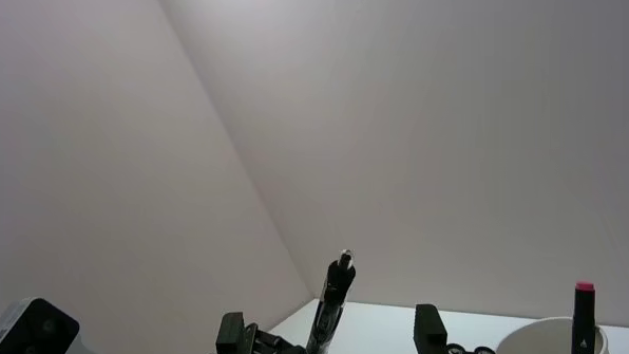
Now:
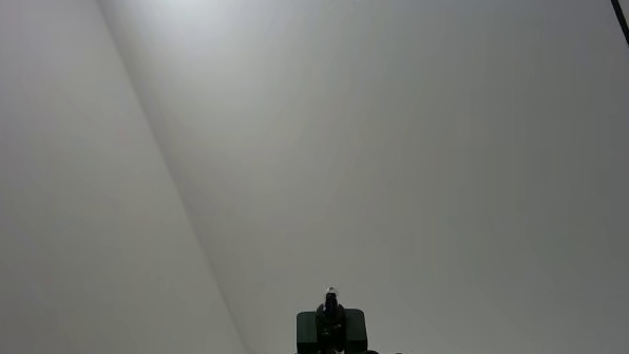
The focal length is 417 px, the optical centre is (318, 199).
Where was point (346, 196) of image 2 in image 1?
[391, 125]
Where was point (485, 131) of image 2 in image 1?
[537, 39]
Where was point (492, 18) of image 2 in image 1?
out of view
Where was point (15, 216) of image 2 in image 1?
[83, 167]
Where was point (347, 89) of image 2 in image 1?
[386, 10]
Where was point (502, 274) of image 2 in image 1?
[557, 193]
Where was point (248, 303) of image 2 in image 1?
[302, 240]
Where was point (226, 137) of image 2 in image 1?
[268, 77]
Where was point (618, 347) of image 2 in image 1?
out of view
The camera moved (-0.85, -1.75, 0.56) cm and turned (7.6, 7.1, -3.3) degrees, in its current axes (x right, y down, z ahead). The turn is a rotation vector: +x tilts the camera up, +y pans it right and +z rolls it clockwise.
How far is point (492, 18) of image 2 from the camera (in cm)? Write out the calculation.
In image 1: out of view, so can't triangulate
Depth by eye ≈ 40.5 cm
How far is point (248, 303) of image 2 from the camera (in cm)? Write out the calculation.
In image 1: (302, 240)
Lens distortion: small
Without the rotation = (302, 240) rotated by (-7.6, -7.1, 3.3) degrees = (245, 295)
Parallax in y = 295 − 303 = -8 px, too small to triangulate
Depth by eye ≈ 96.1 cm
